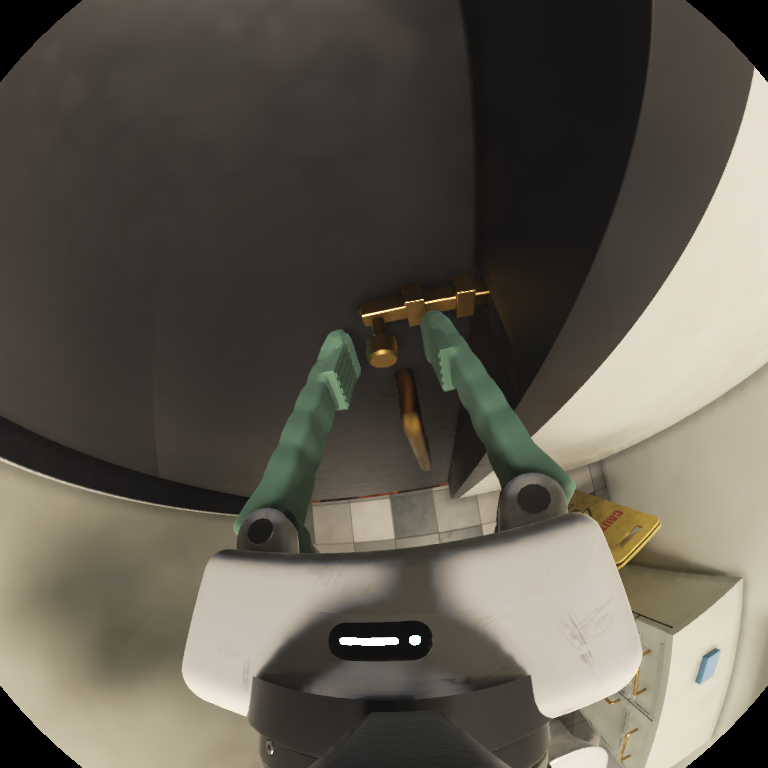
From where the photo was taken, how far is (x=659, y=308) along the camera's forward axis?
76 mm

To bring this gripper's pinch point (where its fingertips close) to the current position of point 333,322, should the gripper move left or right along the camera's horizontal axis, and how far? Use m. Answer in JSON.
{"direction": "left", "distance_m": 0.037}

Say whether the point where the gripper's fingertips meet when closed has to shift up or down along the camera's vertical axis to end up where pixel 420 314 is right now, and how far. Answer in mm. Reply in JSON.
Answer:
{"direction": "up", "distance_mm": 19}

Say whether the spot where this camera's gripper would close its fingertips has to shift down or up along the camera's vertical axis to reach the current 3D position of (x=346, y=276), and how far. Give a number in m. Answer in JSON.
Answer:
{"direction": "up", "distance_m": 0.038}

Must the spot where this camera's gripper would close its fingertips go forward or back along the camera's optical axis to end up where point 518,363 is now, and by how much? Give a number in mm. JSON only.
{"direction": "back", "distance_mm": 38}

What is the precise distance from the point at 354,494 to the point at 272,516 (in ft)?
4.068

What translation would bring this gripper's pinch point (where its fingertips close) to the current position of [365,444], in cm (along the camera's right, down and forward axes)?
(-3.4, 12.3, 30.6)

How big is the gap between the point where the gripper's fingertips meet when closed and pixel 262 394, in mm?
163

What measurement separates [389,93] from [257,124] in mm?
51

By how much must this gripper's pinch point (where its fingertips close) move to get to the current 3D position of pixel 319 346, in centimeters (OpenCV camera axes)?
(-5.2, -0.5, 4.2)

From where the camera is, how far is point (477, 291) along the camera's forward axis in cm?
16.6

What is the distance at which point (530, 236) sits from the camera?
89mm

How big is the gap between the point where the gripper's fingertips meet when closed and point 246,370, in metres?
0.134

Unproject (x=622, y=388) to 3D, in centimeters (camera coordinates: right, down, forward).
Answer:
(16.6, 0.3, 15.8)

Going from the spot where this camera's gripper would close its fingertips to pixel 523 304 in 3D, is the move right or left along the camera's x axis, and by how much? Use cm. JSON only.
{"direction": "right", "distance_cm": 5.7}

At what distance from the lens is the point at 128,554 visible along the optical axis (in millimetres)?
537

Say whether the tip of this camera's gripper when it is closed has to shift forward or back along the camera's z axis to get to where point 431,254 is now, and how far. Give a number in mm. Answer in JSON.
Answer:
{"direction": "back", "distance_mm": 25}

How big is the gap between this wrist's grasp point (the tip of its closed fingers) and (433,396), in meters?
0.169

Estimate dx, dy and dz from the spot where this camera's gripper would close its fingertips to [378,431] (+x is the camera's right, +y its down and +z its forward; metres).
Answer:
(-0.011, 0.092, 0.249)

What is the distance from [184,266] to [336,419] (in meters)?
0.262
